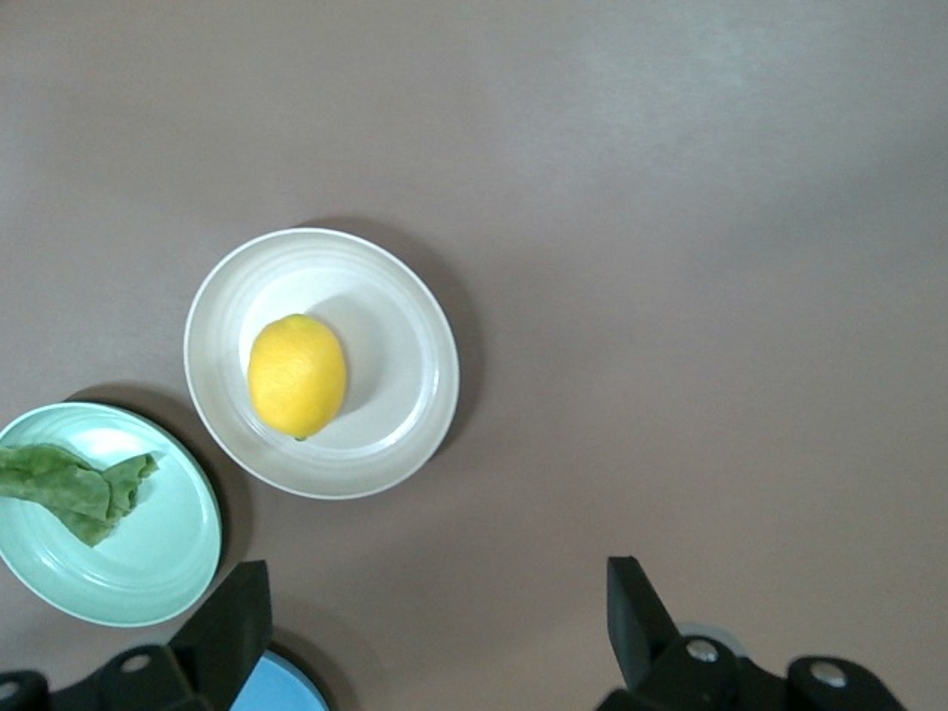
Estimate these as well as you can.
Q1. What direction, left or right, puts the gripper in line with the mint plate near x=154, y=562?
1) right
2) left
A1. 2

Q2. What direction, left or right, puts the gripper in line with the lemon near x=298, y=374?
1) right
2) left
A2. 2

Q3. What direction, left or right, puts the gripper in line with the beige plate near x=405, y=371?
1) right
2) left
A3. 2

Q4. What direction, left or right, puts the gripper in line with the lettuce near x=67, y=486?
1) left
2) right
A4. 1

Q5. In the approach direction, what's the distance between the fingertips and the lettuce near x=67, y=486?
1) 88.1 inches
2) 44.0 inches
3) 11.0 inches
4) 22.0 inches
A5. 3

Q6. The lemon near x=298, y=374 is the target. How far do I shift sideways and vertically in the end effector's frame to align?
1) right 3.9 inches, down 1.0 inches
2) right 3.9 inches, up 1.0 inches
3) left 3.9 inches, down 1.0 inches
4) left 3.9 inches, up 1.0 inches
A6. 4

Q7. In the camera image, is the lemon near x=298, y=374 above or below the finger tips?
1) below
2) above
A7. 2

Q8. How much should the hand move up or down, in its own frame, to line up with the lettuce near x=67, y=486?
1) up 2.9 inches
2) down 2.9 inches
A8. 2

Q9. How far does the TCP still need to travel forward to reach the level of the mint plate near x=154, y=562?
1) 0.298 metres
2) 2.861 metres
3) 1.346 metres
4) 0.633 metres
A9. 1

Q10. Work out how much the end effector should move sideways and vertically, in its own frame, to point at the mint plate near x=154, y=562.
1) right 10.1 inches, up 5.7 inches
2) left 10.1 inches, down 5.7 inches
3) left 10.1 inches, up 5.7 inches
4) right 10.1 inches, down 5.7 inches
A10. 2

